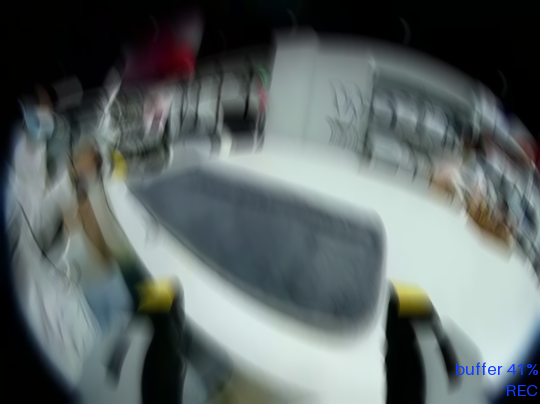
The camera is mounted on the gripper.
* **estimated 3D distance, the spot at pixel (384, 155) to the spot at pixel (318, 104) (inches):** 52.5
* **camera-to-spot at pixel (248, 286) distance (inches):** 8.0
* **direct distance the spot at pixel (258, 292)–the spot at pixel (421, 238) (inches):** 16.7
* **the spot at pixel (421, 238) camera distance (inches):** 13.8
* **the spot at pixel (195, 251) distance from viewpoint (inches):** 9.6
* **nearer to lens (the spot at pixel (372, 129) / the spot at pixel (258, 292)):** spot at pixel (258, 292)
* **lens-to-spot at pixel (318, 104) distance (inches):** 97.9
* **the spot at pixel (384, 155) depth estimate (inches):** 78.8
